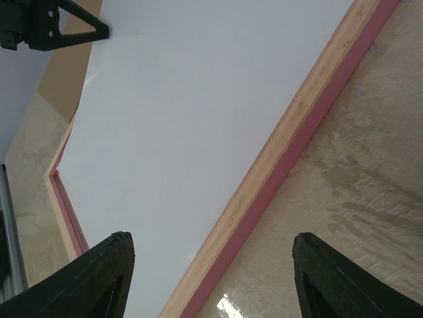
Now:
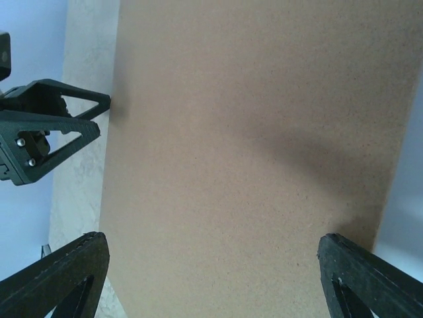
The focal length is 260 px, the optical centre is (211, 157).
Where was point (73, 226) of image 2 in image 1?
[34, 138]
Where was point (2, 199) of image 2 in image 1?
out of view
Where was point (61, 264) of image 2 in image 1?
on the gripper
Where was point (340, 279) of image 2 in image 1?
on the gripper
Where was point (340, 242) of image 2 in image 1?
on the gripper
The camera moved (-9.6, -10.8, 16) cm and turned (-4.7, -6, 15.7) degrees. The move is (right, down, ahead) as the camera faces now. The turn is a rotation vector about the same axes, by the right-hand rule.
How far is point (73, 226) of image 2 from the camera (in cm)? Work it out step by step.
Same point in image 1: (34, 138)
Lens distortion: small
With the camera's turn undone = (34, 138) rotated by (4.7, 6, -15.7) degrees = (69, 161)
Parallax in y = 161 − 226 = -65 px
Pixels from centre = 161 − 157 = 4 px
Depth = (focal length × move down − pixels from centre × move ahead) ÷ parallax = (260 × (-10.8) − 4 × 16) ÷ (-65) = (-2808 − 64) ÷ (-65) = -2872 ÷ (-65) = 44.2 cm
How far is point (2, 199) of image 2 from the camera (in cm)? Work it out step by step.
Same point in image 1: out of view, so can't triangulate
Depth ≈ 55.1 cm
